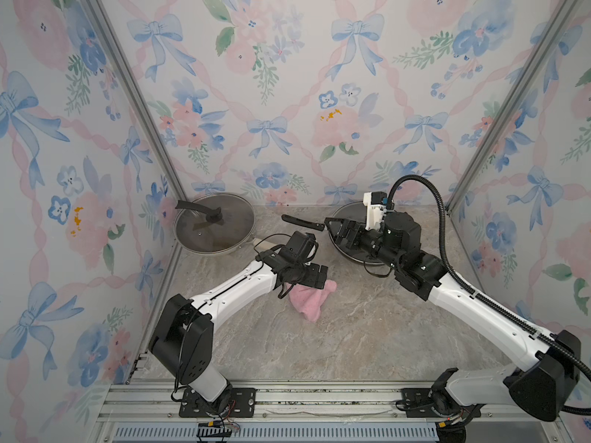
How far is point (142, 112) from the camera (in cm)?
89.6
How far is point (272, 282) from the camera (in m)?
0.584
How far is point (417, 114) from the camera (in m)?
0.954
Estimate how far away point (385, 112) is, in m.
0.948
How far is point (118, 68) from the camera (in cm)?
79.2
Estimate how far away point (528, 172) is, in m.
0.847
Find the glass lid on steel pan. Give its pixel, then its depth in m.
(208, 222), 1.037 m
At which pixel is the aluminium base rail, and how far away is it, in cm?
(271, 412), 74.5 cm
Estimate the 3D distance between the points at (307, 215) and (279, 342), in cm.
55.8
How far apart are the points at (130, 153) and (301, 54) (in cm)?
61.4
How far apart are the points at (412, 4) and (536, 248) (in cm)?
76.0
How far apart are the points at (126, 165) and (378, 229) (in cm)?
78.2
